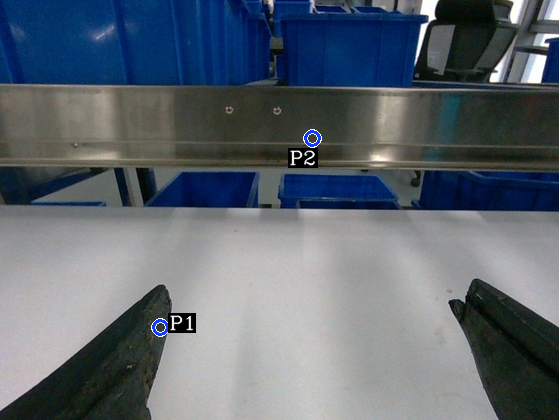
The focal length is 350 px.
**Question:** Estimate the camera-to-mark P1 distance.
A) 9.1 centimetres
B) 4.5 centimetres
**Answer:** A

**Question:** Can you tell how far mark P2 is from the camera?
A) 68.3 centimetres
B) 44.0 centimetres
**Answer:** B

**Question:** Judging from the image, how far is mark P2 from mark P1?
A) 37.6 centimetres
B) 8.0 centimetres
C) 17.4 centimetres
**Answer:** A

